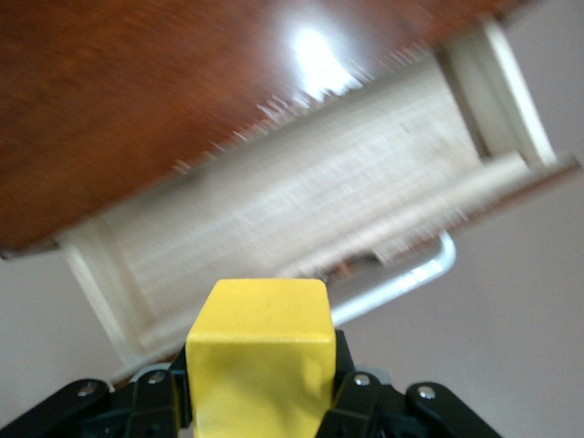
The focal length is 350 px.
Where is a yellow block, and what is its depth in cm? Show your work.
Location: (262, 349)
Edge pixels: (187, 358), (335, 358)
Apparent size = 335 - 187 = 148 px
Actual size ≈ 5.2 cm
Distance = focal length × actual size / apparent size = 350 × 5.2 / 148 = 12.3 cm
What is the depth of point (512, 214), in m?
0.421
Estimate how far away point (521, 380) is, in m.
0.427
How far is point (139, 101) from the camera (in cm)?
19.0
